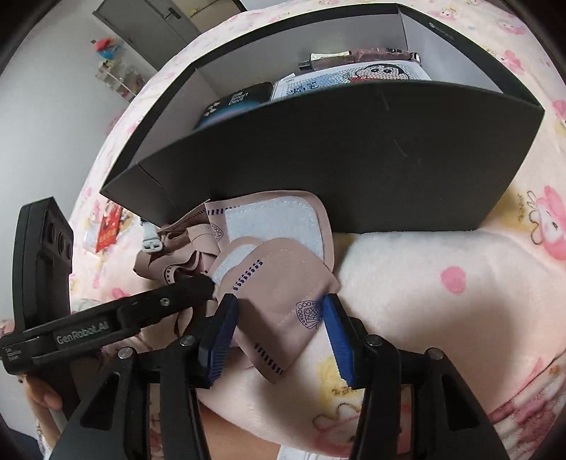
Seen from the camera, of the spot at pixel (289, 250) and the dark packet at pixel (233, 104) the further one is the dark packet at pixel (233, 104).
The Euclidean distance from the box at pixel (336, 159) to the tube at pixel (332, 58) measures 199 mm.
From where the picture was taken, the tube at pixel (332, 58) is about 181 mm away.
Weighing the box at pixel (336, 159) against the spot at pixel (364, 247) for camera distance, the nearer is the box at pixel (336, 159).
